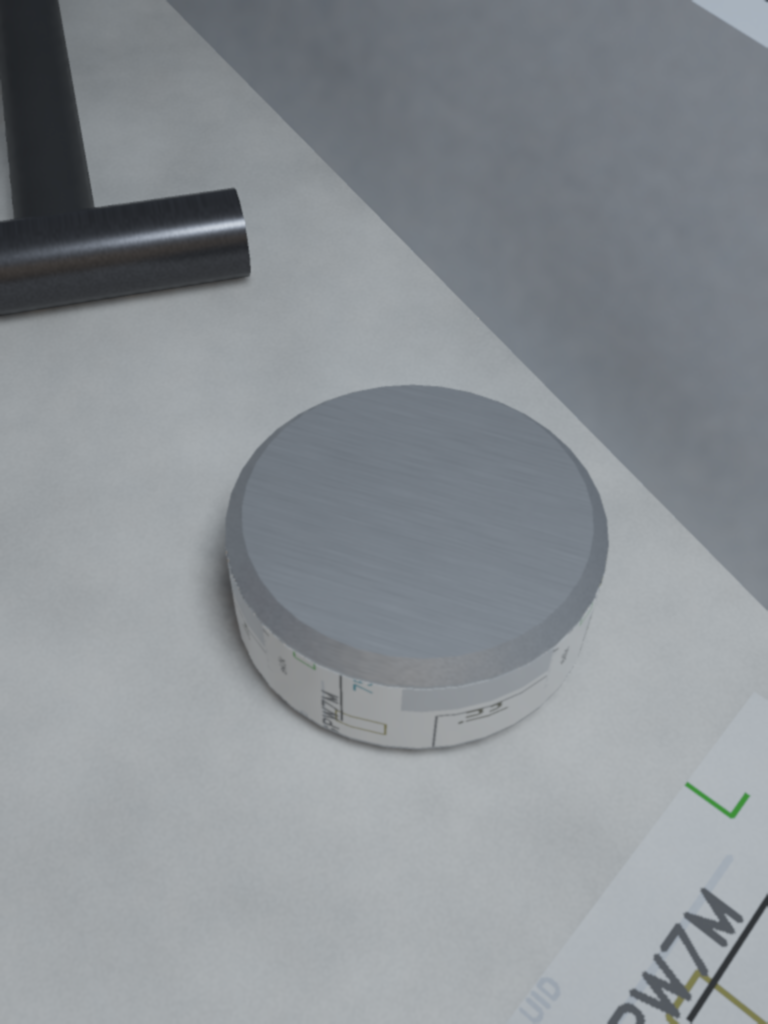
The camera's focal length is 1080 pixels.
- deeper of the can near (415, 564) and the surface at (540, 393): the surface at (540, 393)
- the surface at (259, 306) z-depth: 331 millimetres
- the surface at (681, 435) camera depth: 265 millimetres
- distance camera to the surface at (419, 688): 213 millimetres
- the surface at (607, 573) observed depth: 269 millimetres
